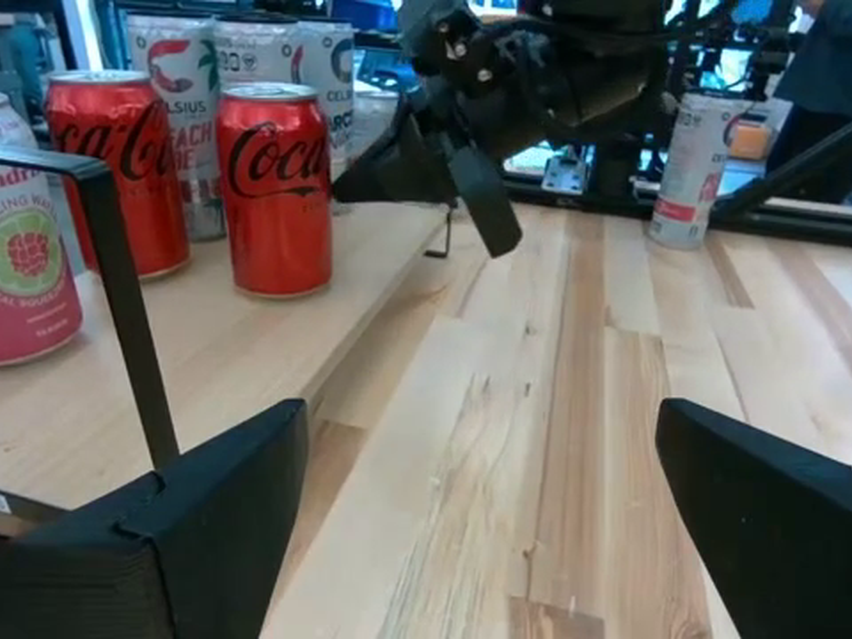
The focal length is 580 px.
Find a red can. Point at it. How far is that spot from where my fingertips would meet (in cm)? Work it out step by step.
Where the fingertips would meet: pixel (484, 426), depth ≈ 11.0 cm
Red can: pixel (109, 121), depth ≈ 32.8 cm
Ahead = object depth − fingertip depth = 32.8 − 11.0 = 21.8 cm
Right of the fingertips ≈ -19.5 cm
Down from the fingertips ≈ -13.7 cm
Straight-line distance = √(ahead² + right² + down²) = √(21.8² + (-19.5)² + (-13.7)²) = 32.3 cm
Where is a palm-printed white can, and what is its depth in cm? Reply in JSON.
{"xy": [171, 38], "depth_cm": 36.7}
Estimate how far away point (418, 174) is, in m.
0.341
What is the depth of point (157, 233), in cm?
37.3
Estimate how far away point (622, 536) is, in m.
0.277
